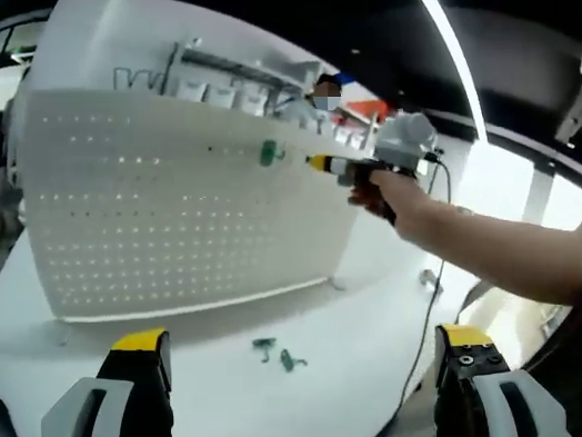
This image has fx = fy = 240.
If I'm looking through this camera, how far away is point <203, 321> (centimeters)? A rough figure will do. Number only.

40

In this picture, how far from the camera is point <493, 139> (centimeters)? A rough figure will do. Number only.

351

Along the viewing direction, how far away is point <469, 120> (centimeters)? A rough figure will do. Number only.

355

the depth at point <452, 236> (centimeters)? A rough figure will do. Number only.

20

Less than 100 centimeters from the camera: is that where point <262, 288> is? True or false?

True

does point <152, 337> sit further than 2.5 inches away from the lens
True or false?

True

